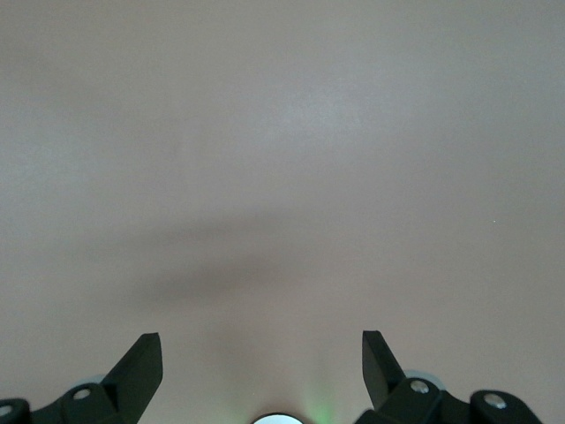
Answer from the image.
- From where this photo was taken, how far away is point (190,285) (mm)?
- 677 mm, roughly.
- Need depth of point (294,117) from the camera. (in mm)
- Point (294,117) sits about 625 mm away.
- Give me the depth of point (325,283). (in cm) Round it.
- About 68 cm from the camera.
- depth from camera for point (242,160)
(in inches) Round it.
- 25 in from the camera.
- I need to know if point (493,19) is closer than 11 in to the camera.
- No
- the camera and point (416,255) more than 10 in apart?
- Yes
